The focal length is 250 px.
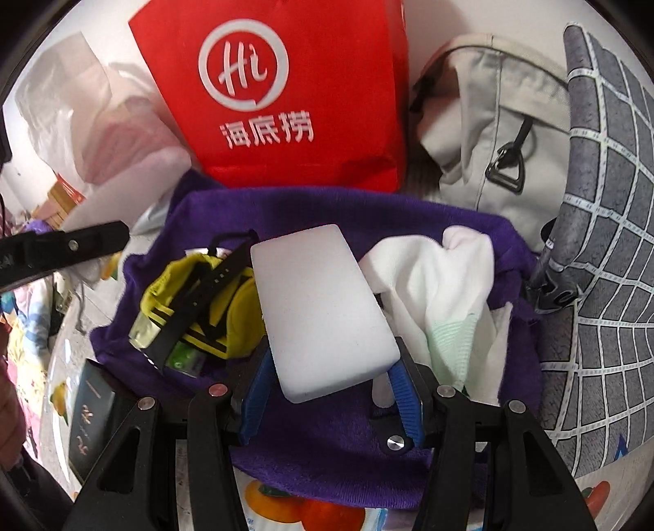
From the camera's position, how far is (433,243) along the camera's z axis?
132mm

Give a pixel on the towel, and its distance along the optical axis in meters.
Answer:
(285,208), 0.221 meters

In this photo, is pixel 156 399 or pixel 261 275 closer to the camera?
pixel 156 399

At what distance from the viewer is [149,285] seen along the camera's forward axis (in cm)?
20.2

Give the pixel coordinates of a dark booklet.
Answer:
(89,420)

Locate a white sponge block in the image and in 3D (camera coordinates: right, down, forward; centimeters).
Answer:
[323,310], at (-0.4, 1.4, 10.7)

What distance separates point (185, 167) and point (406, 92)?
264 mm

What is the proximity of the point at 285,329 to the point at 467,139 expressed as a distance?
19.2 cm

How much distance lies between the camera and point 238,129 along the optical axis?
0.622 ft

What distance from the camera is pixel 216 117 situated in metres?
0.181

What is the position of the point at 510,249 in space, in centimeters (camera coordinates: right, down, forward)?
(12.9, -2.0, 14.9)

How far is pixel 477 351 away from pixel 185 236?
0.277m

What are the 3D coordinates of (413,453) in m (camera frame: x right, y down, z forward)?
(0.050, 0.108, 0.121)

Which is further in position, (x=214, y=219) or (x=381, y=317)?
(x=214, y=219)

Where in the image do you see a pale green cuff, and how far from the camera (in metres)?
(452, 346), 0.100 metres

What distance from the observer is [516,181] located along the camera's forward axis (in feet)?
0.473

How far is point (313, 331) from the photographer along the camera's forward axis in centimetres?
10.2

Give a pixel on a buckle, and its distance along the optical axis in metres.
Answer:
(518,181), 0.143 metres

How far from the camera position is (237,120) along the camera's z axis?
0.592ft

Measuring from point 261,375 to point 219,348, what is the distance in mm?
87

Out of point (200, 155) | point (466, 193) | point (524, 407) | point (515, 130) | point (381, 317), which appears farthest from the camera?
point (200, 155)

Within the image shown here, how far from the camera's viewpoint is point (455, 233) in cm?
13.9

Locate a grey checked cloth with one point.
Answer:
[604,245]
